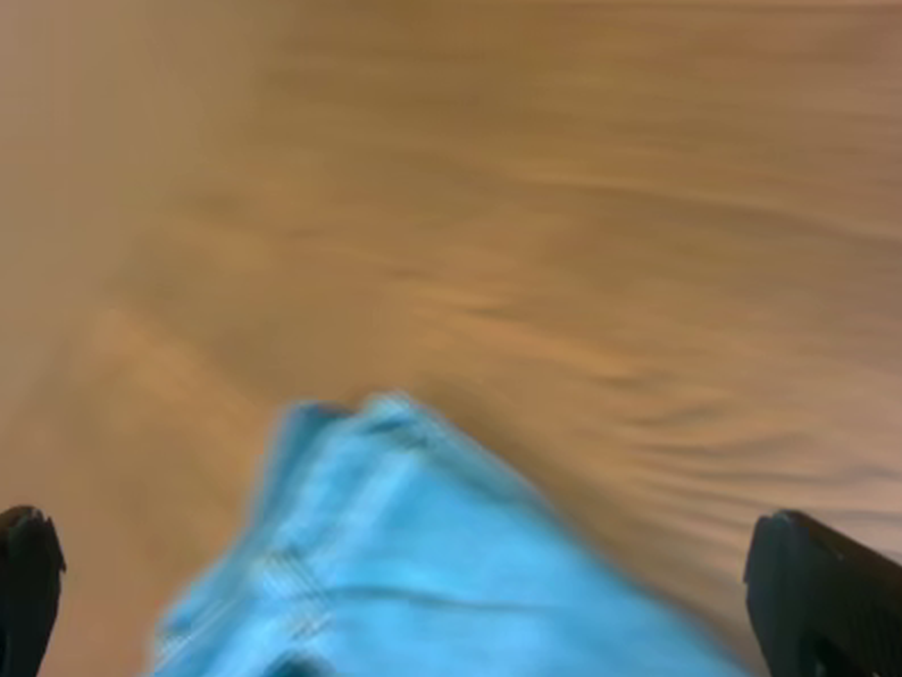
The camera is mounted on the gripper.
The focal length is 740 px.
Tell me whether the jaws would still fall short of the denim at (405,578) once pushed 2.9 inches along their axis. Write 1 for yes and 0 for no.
1
